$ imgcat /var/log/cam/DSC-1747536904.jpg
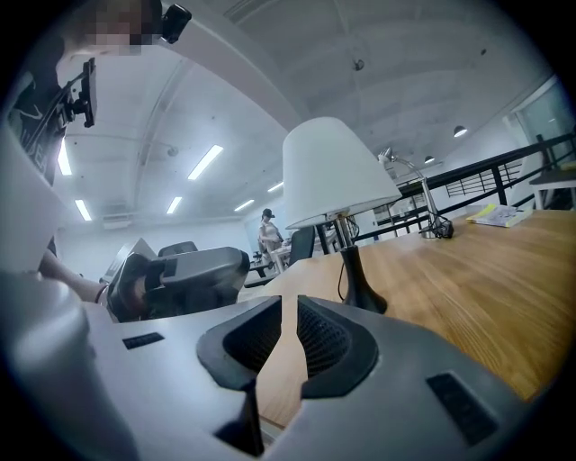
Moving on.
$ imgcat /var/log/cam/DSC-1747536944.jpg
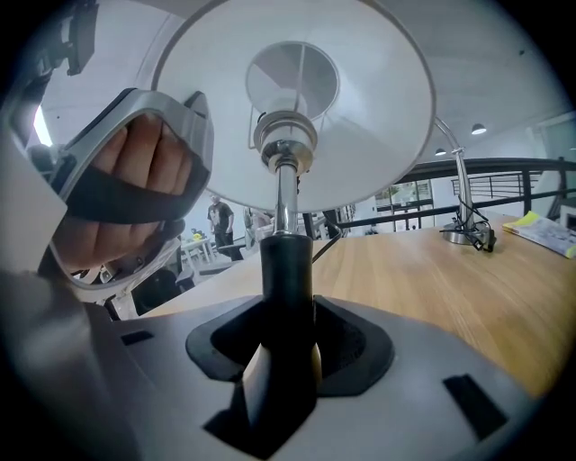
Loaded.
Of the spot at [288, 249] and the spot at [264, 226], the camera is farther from the spot at [264, 226].
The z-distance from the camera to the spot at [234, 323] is 63 millimetres.
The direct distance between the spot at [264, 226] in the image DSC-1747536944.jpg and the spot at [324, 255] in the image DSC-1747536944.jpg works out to 1824 millimetres.
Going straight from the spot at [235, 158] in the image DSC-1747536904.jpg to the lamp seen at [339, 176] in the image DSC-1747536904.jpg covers 4143 millimetres.
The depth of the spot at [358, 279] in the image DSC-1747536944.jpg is 248 millimetres.
